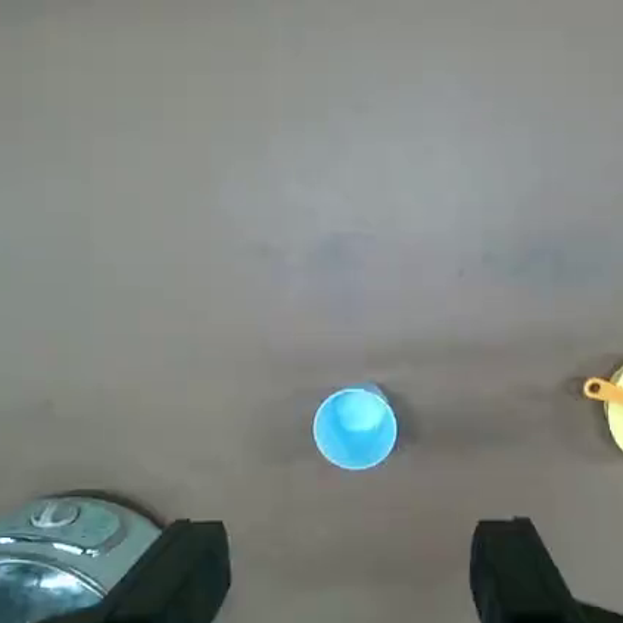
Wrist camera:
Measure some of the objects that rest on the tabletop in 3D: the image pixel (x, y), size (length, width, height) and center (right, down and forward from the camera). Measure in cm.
blue cup: [355, 427]; [7.5, 6.8, 6.6]; [4.5, 11.2, 56.4] cm

